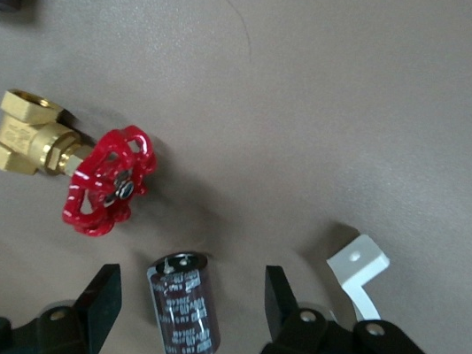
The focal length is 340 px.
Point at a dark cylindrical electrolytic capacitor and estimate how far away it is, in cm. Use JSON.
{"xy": [185, 307], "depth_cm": 15.7}
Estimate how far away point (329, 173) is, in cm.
17.8
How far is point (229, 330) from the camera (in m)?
0.191
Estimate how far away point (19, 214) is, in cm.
18.0
